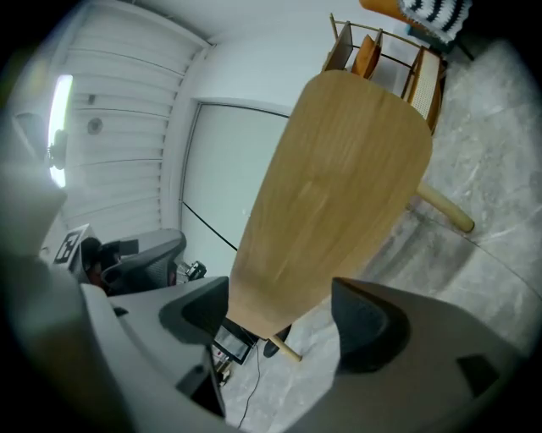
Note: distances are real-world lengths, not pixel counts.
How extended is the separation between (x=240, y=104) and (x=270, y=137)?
0.607 metres

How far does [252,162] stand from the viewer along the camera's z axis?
1351mm

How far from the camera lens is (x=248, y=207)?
4.958 feet

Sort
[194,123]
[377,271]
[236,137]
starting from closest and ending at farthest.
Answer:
[377,271] < [236,137] < [194,123]

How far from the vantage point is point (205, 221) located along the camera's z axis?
1.957 meters

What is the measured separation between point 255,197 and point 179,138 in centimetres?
168.9

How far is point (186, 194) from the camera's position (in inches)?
81.59

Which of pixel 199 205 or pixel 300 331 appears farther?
pixel 199 205

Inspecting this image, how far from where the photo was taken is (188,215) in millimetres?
2187

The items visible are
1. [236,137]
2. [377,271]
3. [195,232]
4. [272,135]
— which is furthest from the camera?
[195,232]

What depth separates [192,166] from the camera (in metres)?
1.832

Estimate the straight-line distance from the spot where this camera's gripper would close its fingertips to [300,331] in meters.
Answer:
1.017

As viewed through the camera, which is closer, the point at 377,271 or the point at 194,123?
the point at 377,271

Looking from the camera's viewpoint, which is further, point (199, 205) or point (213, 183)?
point (199, 205)

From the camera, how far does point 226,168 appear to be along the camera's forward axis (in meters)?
1.521

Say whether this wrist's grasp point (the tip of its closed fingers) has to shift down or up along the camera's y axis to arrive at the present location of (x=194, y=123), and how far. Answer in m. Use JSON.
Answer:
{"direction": "up", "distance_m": 1.542}

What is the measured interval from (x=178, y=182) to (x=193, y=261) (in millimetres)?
1791

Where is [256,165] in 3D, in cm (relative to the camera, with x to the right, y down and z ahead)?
(-20.5, -55.0, 134.0)

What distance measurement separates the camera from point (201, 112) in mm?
1517

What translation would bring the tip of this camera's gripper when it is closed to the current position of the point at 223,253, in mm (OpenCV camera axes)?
(-827, 554, 1836)

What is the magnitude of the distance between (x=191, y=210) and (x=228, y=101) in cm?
182.1

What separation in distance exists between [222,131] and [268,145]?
29.09 inches

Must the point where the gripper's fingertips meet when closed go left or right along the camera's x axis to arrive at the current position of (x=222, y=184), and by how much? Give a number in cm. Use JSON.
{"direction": "left", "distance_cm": 69.2}

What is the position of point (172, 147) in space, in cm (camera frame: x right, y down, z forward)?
(-170.5, -113.4, 165.2)

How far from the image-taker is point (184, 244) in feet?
0.471

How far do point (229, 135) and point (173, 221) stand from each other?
216.2 cm

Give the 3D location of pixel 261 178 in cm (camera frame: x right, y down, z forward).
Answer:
(-14.8, -39.8, 135.2)
